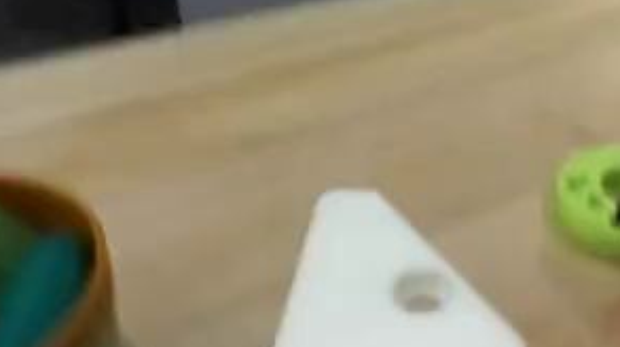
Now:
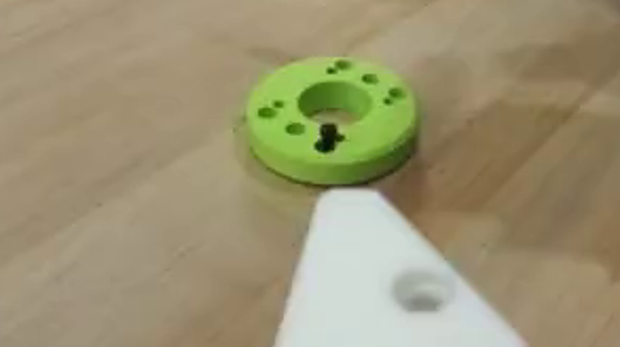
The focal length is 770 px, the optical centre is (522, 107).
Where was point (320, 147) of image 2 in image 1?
[613, 223]
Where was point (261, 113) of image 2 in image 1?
[568, 185]
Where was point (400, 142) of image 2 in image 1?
out of view
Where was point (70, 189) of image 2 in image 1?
[416, 219]
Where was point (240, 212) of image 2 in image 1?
[539, 265]
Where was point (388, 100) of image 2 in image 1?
out of view
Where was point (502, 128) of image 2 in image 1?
out of view
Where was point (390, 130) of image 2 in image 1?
out of view
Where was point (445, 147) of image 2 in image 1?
out of view
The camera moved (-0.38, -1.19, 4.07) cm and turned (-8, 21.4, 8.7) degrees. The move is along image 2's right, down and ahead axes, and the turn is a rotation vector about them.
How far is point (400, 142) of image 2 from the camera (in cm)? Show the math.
Same point in image 1: out of view, so can't triangulate
Depth by eye ≈ 39.0 cm
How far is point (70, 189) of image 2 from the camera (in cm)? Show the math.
Same point in image 1: (416, 219)
Lens distortion: small
With the camera's turn undone = (416, 219) rotated by (8, -21.4, -8.7) degrees = (109, 157)
Disparity in x = 109 − 70 = 39 px
Pixels from centre = 109 − 522 = -413 px
Depth = (focal length × move right − pixels from centre × move ahead) / disparity = (770 × (-0.38) − (-413) × 4.07) / 39 = (-292.6 − (-1680.91)) / 39 = 1388.31 / 39 = 35.6 cm
